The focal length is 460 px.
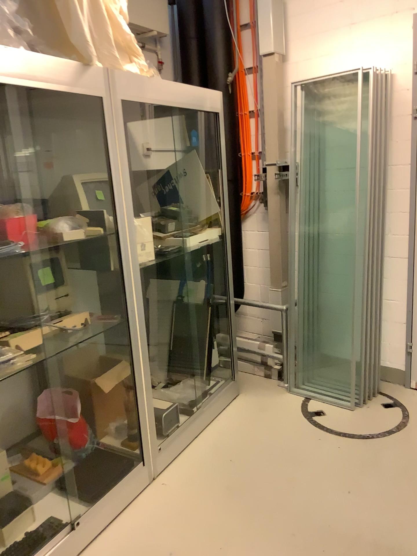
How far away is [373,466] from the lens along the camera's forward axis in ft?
7.68

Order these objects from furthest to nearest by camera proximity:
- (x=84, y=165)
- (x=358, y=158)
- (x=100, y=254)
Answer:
(x=84, y=165)
(x=358, y=158)
(x=100, y=254)

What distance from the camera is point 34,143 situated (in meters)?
2.68

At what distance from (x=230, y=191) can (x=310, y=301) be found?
105cm

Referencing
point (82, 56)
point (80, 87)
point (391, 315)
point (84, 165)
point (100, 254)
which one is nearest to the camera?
point (80, 87)

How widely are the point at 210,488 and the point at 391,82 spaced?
2.54 m

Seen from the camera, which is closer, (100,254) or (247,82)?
(100,254)

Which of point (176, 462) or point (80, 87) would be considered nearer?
point (80, 87)

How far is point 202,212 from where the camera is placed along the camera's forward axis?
9.42 ft

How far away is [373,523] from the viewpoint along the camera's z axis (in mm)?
1991

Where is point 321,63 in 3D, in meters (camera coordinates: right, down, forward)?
(0.76, -1.39, 3.07)

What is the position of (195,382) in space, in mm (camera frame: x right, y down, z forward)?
(-82, 749, 3141)

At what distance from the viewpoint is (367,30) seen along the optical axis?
2.85 metres

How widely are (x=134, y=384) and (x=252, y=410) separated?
101 centimetres

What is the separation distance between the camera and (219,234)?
9.92ft

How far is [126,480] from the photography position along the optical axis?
2215 millimetres

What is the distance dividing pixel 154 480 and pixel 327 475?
2.88 feet

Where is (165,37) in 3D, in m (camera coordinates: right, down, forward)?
(-0.31, -1.72, 3.38)

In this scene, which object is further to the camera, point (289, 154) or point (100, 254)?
point (289, 154)

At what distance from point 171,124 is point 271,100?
94cm

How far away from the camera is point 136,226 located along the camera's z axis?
2.52 m

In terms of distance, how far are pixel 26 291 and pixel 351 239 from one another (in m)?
2.10

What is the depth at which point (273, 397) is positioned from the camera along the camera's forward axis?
3135mm
